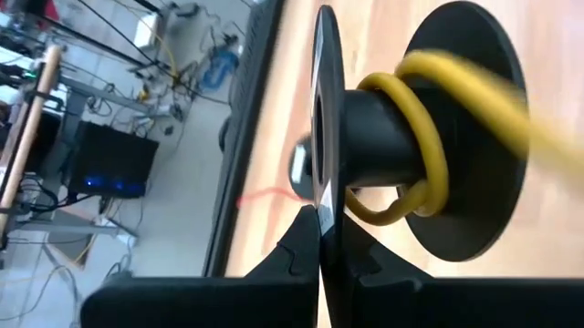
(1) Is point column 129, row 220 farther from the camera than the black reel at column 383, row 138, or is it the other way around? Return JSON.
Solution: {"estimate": "point column 129, row 220"}
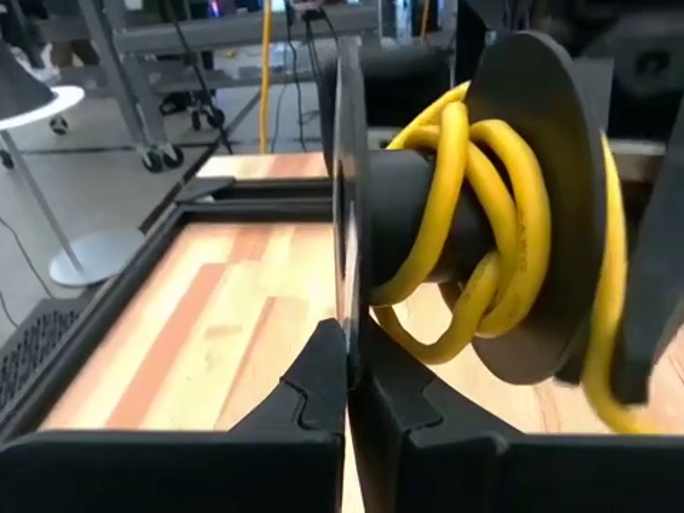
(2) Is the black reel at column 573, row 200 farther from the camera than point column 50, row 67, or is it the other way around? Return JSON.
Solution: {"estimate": "point column 50, row 67"}
